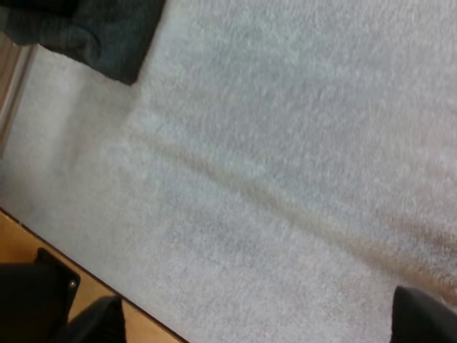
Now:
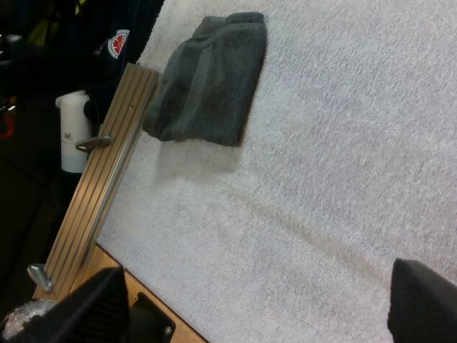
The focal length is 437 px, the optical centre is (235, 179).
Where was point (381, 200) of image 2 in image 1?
[282, 131]
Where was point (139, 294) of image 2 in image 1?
[39, 249]
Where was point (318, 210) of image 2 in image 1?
[221, 146]
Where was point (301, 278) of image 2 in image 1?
[207, 217]
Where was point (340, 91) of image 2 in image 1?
[239, 18]
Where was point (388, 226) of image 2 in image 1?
[289, 157]
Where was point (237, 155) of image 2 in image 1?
[135, 92]
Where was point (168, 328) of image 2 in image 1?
[72, 281]
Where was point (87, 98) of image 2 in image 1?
out of view
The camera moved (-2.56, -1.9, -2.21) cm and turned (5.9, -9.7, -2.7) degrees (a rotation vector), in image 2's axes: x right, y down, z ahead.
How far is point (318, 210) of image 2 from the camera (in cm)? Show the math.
In image 1: (221, 146)
Lens distortion: small
With the camera's turn undone = (221, 146) rotated by (-5.9, 9.7, 2.7) degrees = (296, 192)
Disparity in x = 296 − 318 = -22 px
Pixels from centre = 296 − 235 = 61 px
Depth = (focal length × move right − pixels from centre × move ahead) ÷ disparity = (437 × (-2.56) − 61 × (-2.21)) ÷ (-22) = (-1118.72 − (-134.81)) ÷ (-22) = -983.91 ÷ (-22) = 44.7 cm
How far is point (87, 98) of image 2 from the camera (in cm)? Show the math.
In image 1: out of view, so can't triangulate
Depth by eye ≈ 85.7 cm
